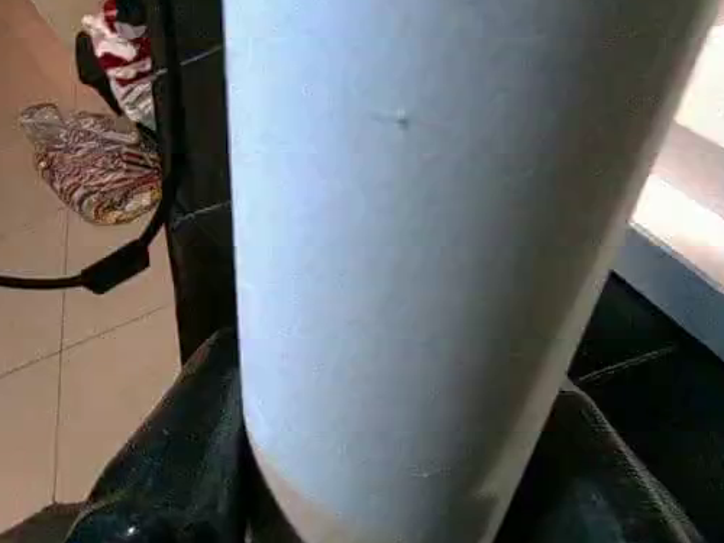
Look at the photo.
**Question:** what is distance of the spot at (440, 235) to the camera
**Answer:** 1.9 inches.

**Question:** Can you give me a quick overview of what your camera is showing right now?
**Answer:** A large, smooth white object with a rounded lower end fills the middle of the view, with dark surfaces on both sides of it. On the left, a black cable hangs over a beige floor, where a crumpled patterned bundle lies near a red and white item. A bright area shows at the upper right.

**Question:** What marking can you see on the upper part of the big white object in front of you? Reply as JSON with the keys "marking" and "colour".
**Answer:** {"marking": "small spot", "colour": "dark"}

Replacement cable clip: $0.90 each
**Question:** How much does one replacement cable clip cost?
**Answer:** One replacement cable clip costs $0.90.

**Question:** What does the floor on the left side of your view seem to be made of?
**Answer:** Smooth beige tiles

